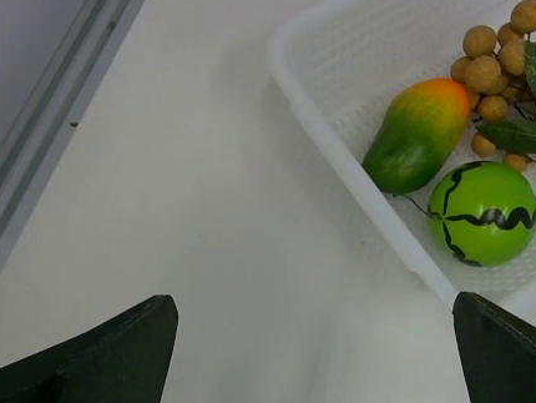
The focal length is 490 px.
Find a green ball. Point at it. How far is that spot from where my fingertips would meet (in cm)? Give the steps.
Where the fingertips would meet: at (313, 307), depth ≈ 14.9 cm
Green ball: at (483, 212), depth ≈ 35.0 cm
Ahead = object depth - fingertip depth = 35.0 - 14.9 = 20.1 cm
Right of the fingertips ≈ 12.3 cm
Down from the fingertips ≈ -4.2 cm
Straight-line distance = √(ahead² + right² + down²) = √(20.1² + 12.3² + (-4.2)²) = 23.9 cm
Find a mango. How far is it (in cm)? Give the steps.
Location: (416, 134)
Edges: (384, 119), (451, 152)
Size in the image = √((451 - 384)² + (152 - 119)²) = 75 px
Physical size ≈ 6.2 cm
Depth = focal length · physical size / size in the image = 490 · 6.2 / 75 = 40.5 cm
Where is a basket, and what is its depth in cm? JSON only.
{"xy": [404, 45], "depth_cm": 44.7}
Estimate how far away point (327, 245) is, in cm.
41.9
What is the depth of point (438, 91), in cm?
39.6
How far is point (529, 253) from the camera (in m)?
0.378
